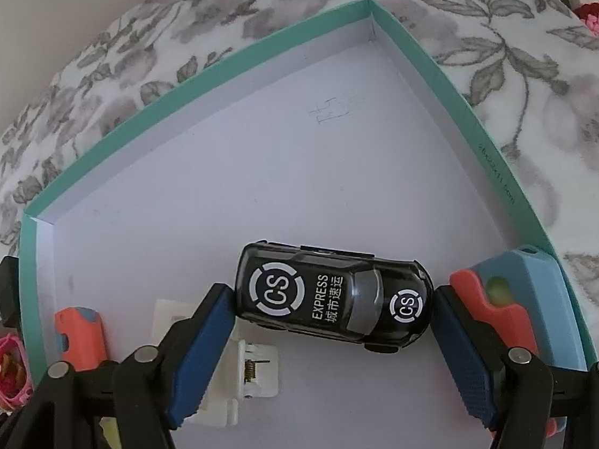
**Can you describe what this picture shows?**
A gripper holds a black toy car with white lettering over a white, green-edged tray containing a few other colourful plastic items, set on a floral-patterned cloth.

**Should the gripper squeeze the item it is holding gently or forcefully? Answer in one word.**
Gently

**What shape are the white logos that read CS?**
Round, like circles

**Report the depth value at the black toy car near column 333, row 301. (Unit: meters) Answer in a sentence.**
It's 0.10 metres away.

